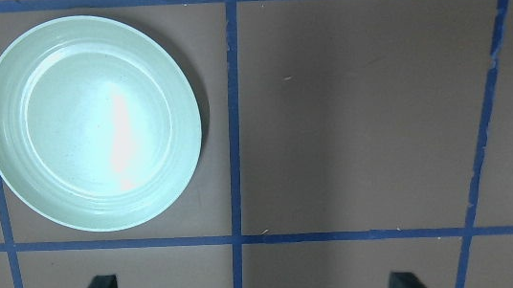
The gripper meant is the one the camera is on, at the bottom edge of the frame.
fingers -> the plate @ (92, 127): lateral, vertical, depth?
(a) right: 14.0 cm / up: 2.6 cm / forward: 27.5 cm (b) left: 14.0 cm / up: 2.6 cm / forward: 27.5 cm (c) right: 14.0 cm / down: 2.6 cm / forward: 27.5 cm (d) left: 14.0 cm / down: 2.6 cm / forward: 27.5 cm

b

